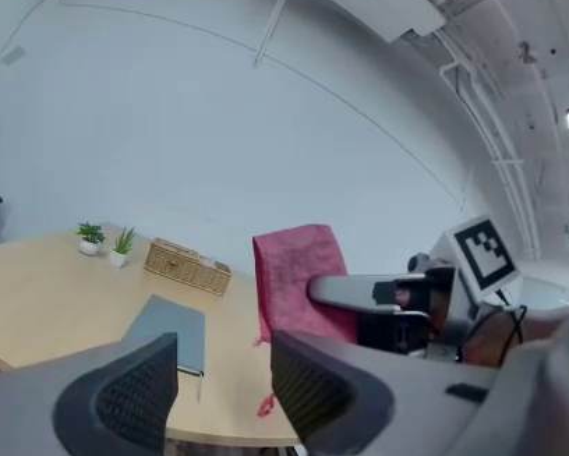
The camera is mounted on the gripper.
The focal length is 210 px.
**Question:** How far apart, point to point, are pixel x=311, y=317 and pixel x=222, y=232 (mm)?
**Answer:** 1112

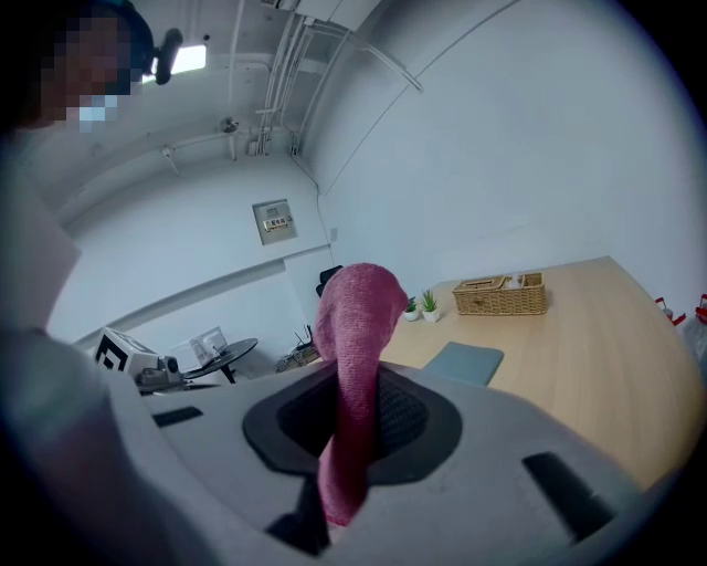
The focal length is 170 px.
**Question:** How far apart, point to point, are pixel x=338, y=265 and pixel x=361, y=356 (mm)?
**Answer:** 2307

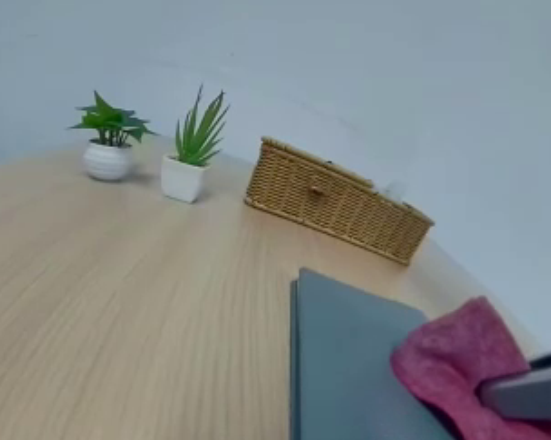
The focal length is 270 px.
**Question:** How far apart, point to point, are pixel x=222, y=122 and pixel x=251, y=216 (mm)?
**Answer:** 636

